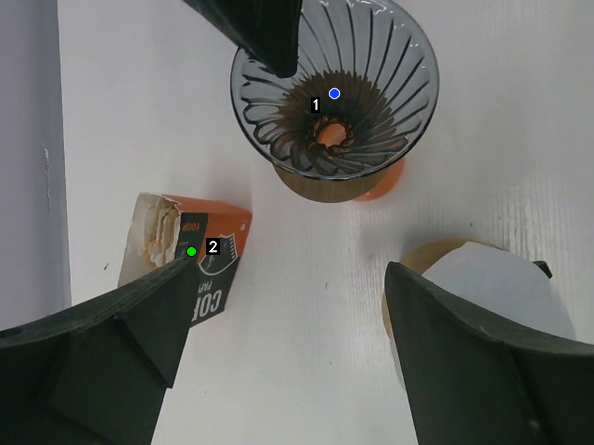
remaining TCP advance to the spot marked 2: 12.0cm
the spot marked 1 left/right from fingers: right: 2.6cm
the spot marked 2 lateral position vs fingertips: left: 10.4cm
